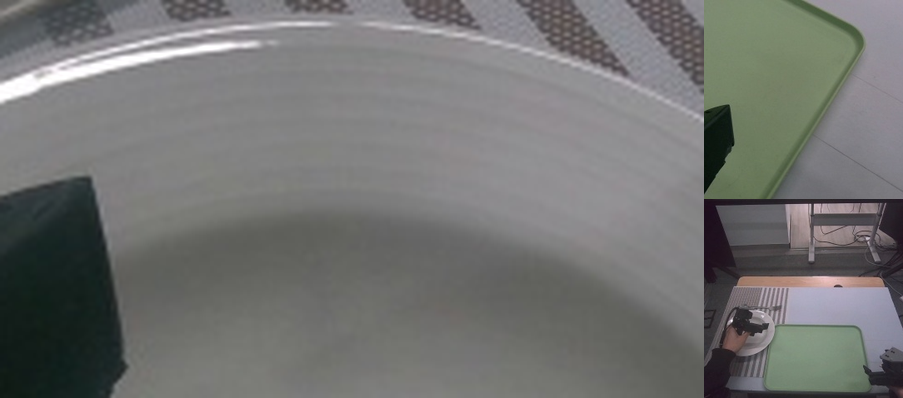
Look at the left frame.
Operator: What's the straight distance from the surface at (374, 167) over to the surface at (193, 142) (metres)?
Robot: approx 0.027 metres
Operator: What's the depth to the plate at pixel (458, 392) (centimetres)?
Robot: The depth is 12.9 centimetres.
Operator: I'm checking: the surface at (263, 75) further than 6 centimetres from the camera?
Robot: yes
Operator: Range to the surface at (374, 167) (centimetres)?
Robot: The surface at (374, 167) sits about 12.7 centimetres away.
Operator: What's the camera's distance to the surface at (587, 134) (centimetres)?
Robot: Looks like 12.6 centimetres.
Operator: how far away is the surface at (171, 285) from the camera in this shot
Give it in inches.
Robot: Roughly 5.0 inches from the viewpoint.
